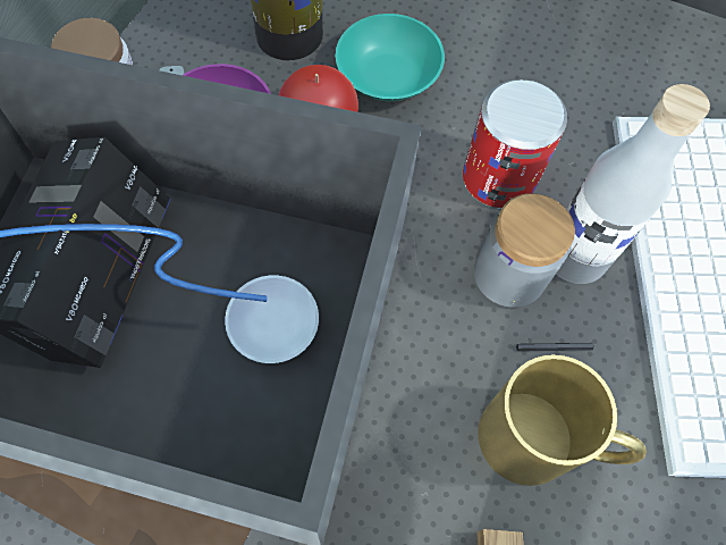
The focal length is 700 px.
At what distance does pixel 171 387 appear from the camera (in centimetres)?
61.4

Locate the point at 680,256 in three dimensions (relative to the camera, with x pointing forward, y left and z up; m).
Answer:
(0.675, -0.295, 0.015)

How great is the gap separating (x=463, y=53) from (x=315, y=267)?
30.7 cm

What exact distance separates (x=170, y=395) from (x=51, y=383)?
10.8 cm

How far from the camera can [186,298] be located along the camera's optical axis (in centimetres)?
65.0

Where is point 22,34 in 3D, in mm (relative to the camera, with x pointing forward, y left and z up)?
(900, 448, 313)

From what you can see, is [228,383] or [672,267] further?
[672,267]

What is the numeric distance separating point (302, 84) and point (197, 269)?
0.203 meters

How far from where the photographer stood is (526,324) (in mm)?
656

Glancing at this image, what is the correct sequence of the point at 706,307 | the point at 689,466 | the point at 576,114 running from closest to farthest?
the point at 689,466 < the point at 706,307 < the point at 576,114

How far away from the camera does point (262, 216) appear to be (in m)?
0.688

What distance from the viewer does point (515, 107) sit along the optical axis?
0.621 metres

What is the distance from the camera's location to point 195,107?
559 millimetres

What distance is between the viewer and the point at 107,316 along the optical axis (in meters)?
0.596

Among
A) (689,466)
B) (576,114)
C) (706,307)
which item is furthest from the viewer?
(576,114)

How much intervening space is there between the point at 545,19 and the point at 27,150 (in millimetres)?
580

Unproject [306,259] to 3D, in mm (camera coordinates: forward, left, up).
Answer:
(671, 54, 12)

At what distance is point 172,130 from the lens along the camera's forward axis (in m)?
0.598

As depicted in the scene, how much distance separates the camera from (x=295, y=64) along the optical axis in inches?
30.43

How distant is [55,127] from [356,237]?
0.303 meters

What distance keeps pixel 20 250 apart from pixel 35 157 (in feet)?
0.629

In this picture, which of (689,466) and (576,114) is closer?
(689,466)

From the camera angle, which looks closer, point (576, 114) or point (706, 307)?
point (706, 307)
